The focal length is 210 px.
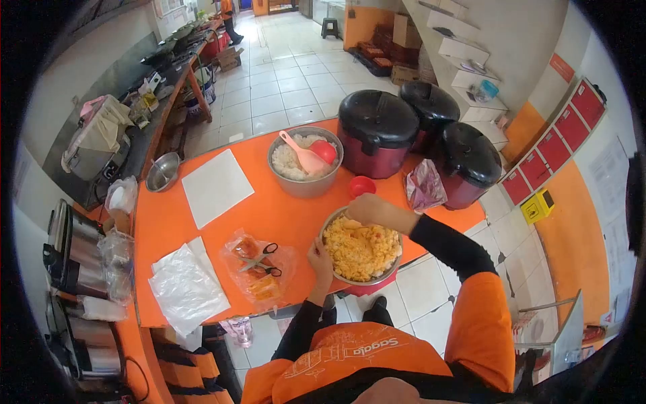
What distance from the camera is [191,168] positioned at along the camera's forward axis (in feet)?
2.479

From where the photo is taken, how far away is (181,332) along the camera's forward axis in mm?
414

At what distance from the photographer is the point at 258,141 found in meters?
0.802

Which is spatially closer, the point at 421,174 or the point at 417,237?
the point at 417,237

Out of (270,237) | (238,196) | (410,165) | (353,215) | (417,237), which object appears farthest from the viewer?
(410,165)

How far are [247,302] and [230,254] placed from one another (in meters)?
0.157

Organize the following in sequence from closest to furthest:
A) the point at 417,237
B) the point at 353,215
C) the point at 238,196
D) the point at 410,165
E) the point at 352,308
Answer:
1. the point at 417,237
2. the point at 353,215
3. the point at 238,196
4. the point at 410,165
5. the point at 352,308

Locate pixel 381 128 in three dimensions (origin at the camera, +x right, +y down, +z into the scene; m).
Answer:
(0.165, -0.227, 0.580)

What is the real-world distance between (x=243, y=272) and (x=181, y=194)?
1.497 ft

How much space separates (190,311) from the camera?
477mm

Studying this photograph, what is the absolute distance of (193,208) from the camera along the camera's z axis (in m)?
0.673

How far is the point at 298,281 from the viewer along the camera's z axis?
559 millimetres

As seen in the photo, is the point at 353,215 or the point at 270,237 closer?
the point at 353,215

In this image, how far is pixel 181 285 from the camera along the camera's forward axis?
52.5 cm

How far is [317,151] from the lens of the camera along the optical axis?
0.593 m

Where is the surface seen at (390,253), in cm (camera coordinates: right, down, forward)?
(17.3, 13.8, 53.5)

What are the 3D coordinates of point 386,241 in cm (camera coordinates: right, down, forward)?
(16.3, 10.5, 54.5)

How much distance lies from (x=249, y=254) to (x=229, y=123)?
211.6cm

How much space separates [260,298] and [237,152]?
578 mm

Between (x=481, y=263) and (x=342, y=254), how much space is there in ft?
1.149

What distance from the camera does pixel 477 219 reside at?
0.674 m

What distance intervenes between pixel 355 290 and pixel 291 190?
2.220 ft

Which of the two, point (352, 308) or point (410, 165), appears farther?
point (352, 308)
